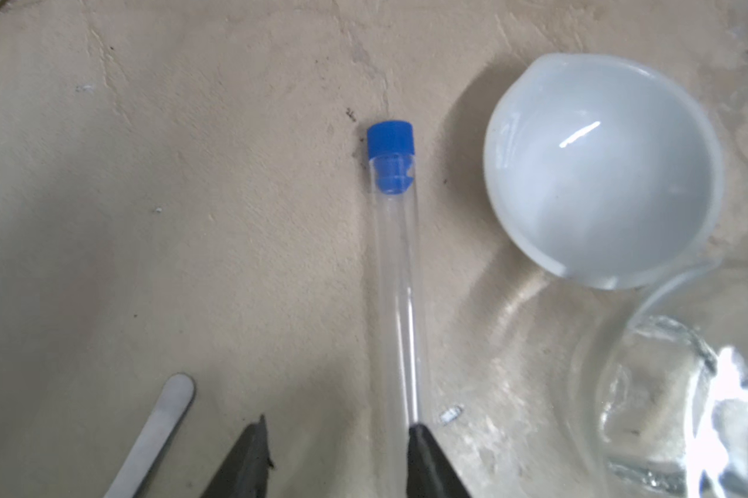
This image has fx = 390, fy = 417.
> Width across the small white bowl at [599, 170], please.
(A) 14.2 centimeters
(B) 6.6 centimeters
(B) 6.6 centimeters
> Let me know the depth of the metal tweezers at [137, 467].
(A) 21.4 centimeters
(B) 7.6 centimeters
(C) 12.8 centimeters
(C) 12.8 centimeters
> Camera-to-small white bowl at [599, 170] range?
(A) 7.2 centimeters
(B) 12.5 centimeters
(B) 12.5 centimeters
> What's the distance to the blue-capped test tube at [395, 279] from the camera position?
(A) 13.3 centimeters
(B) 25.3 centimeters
(A) 13.3 centimeters
